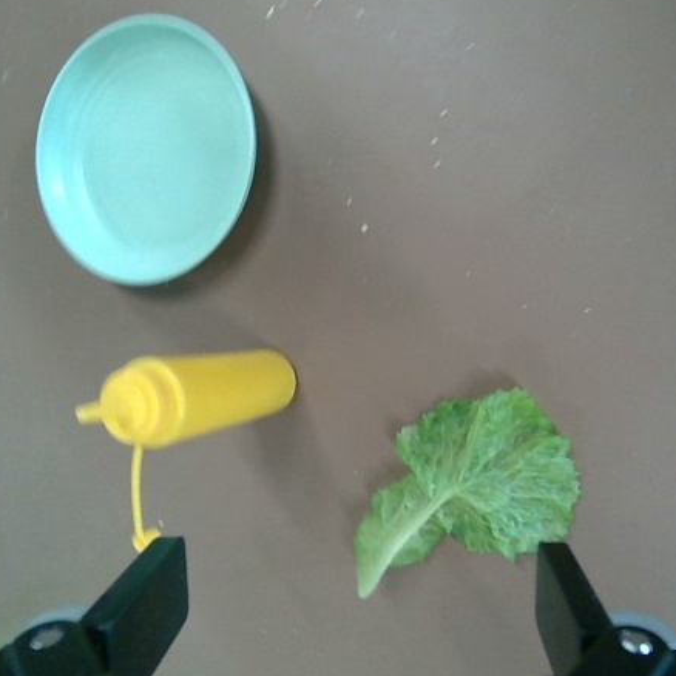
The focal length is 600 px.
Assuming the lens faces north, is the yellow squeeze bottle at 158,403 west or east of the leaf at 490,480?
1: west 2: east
1
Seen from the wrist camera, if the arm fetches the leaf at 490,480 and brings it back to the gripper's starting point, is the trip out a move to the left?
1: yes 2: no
2
